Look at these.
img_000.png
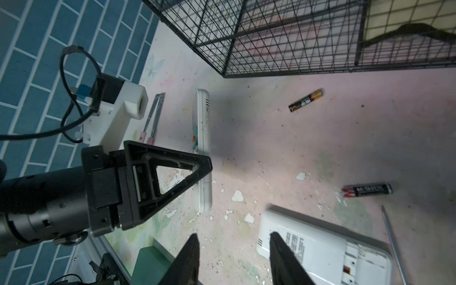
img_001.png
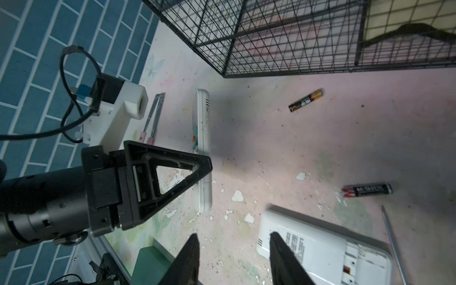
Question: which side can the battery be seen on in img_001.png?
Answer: Right

